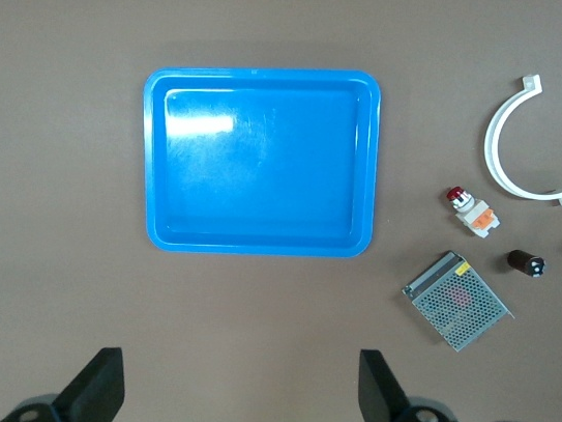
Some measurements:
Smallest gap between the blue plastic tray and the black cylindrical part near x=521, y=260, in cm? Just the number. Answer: 21.9
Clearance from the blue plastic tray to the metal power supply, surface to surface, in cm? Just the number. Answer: 9.4
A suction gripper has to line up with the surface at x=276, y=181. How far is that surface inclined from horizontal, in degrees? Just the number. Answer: 0
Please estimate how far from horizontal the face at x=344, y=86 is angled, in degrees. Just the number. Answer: 62
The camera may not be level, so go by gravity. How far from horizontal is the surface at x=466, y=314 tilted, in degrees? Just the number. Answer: 1
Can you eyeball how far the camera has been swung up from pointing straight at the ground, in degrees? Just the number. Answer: 8
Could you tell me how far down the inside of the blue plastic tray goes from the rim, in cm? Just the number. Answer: 2.8
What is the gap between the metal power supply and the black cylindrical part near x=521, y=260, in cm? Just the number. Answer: 4.8
